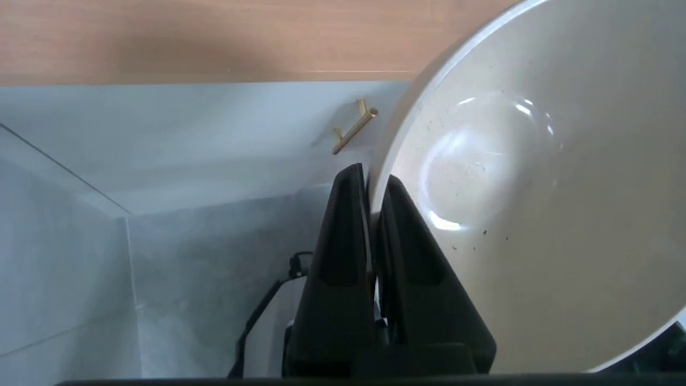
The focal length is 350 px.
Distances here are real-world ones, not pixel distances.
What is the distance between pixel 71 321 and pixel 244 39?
0.476 m

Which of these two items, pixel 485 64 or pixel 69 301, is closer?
pixel 485 64

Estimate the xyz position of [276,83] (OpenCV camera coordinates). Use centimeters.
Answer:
(-5.2, -8.8, 26.9)

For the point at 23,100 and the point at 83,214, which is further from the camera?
the point at 83,214

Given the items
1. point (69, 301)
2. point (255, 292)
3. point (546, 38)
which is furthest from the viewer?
point (255, 292)

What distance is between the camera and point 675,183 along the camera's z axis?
138 mm

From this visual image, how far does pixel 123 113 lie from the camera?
10.62 inches

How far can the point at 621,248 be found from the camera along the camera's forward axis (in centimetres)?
15.3

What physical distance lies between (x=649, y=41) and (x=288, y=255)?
981 mm

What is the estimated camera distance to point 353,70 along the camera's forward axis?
29.6 cm

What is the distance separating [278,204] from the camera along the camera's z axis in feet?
3.388

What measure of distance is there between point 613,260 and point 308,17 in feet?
0.892

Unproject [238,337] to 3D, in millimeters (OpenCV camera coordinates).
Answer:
(-296, 395, 984)

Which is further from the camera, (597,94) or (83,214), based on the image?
(83,214)

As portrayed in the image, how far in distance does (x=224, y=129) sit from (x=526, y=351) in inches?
12.17

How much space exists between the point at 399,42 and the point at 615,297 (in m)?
0.263

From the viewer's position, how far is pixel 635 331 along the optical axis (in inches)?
5.55

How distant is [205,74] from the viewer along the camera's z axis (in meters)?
0.249

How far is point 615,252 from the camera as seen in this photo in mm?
153

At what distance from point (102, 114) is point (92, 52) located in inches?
2.08

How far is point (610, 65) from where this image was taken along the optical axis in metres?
0.135

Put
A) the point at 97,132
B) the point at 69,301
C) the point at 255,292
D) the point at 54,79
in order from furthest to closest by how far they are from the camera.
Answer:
1. the point at 255,292
2. the point at 69,301
3. the point at 97,132
4. the point at 54,79

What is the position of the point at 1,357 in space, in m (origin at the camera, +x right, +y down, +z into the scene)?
(-0.317, 0.149, 0.321)
